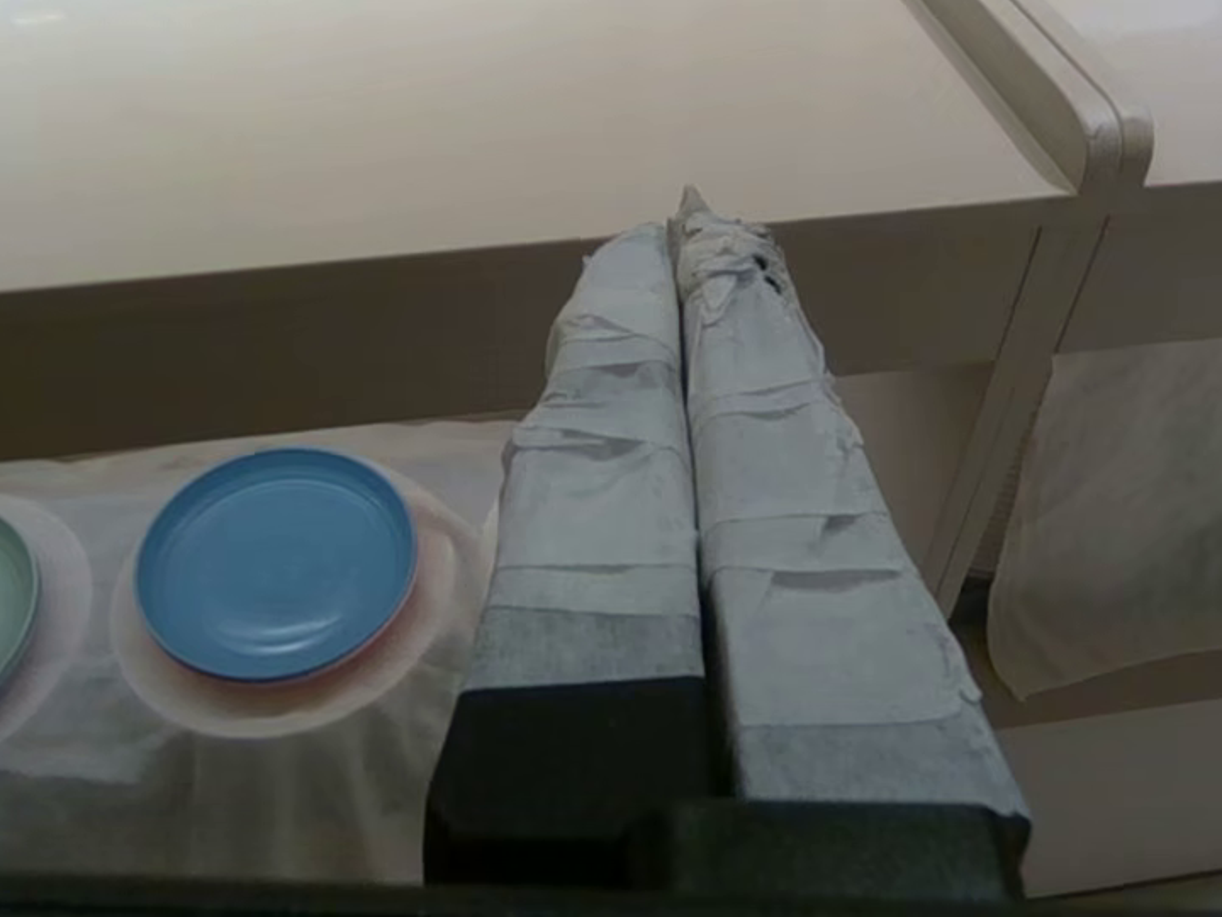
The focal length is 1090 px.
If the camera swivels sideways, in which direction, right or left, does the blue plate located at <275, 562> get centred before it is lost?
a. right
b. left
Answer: b
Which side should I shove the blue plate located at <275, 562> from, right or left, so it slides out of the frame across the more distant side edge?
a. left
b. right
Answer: a
